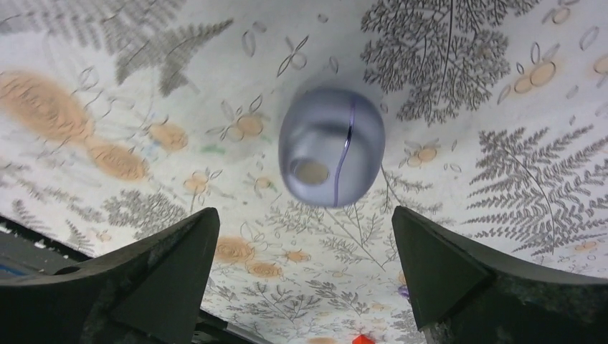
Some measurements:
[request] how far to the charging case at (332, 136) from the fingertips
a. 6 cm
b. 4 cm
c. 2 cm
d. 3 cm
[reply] b
